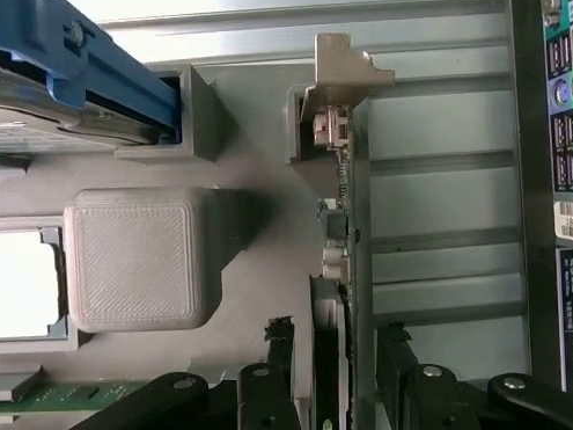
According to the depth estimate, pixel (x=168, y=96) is 18.0 centimeters from the camera.
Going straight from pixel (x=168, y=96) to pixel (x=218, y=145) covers 5.1 centimeters.
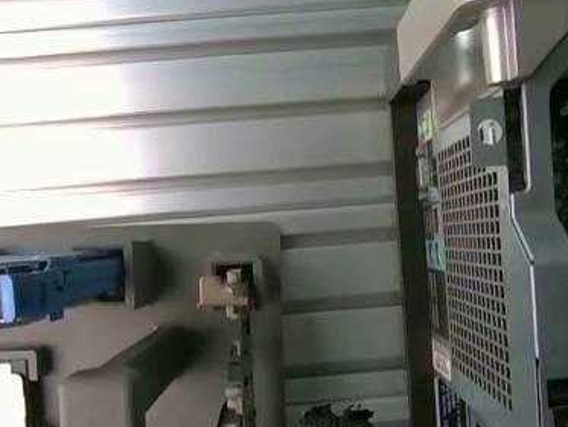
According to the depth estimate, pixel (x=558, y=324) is 19.4 centimeters from the camera.
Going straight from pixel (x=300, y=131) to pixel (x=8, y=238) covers 18.8 centimeters.
